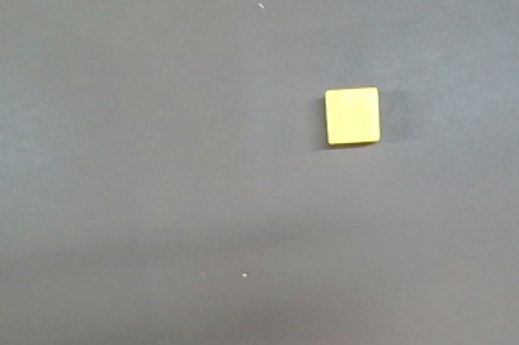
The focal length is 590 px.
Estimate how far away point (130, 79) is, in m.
0.596
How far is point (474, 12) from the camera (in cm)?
57.0
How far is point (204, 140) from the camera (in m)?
0.603
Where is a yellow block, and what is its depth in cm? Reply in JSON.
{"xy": [350, 109], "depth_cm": 54.8}
